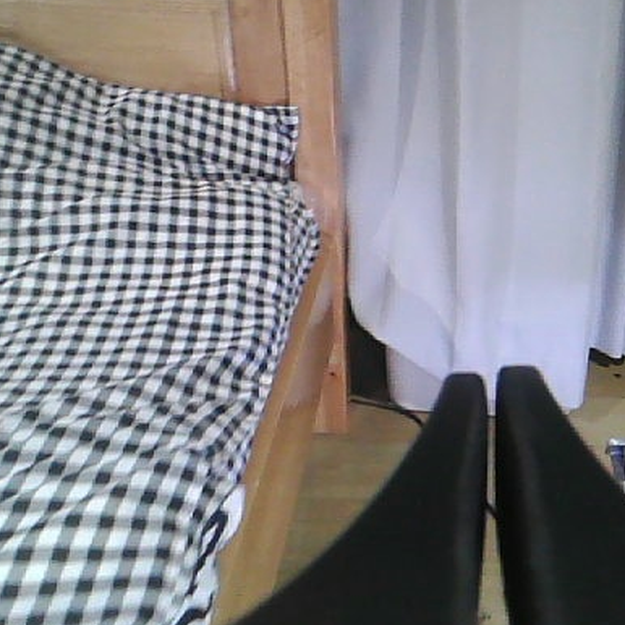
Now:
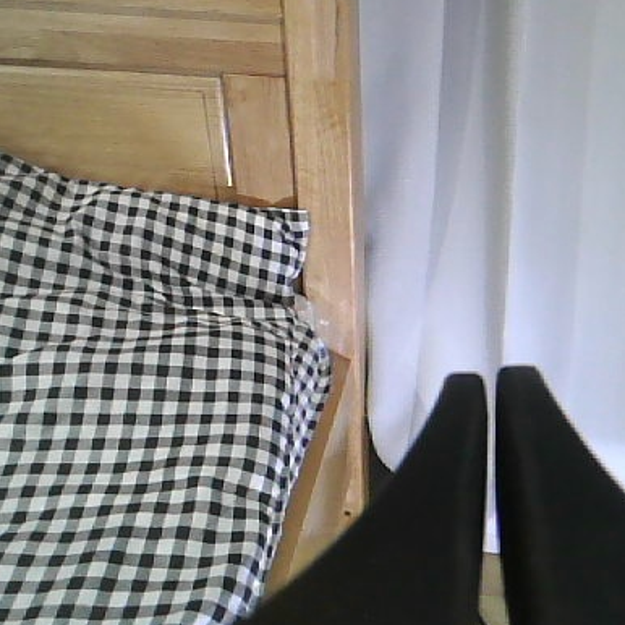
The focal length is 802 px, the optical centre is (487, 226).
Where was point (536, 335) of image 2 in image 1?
[485, 215]
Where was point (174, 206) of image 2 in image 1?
[190, 103]
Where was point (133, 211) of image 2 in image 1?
[158, 106]
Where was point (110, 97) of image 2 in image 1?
[138, 14]
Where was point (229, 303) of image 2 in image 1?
[237, 178]
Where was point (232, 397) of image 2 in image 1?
[249, 231]
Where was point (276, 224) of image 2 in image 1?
[272, 118]
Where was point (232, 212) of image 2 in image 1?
[237, 109]
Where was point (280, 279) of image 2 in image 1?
[277, 162]
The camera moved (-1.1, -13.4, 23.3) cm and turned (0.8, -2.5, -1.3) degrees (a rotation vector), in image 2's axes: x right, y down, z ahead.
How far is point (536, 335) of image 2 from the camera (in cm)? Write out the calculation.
In image 1: (485, 215)
Lens distortion: small
With the camera's turn undone = (485, 215) rotated by (-0.8, 2.5, 1.3) degrees = (520, 227)
Parallax in y = 227 - 335 = -108 px
Pixels from centre = 227 - 226 = 1 px
Depth = (focal length * move down - pixels from centre * move ahead) / parallax = (802 * (-13.4) - 1 * 23.3) / (-108) = (-10746.8 - 23.3) / (-108) = -10770.1 / (-108) = 99.7 cm
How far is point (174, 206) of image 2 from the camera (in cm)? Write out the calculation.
In image 1: (190, 103)
Lens distortion: small
With the camera's turn undone = (190, 103) rotated by (-0.8, 2.5, 1.3) degrees = (232, 110)
Parallax in y = 110 - 206 = -96 px
Pixels from centre = 110 - 226 = -116 px
Depth = (focal length * move down - pixels from centre * move ahead) / parallax = (802 * (-13.4) - (-116) * 23.3) / (-96) = (-10746.8 - (-2702.8)) / (-96) = -8044 / (-96) = 83.8 cm
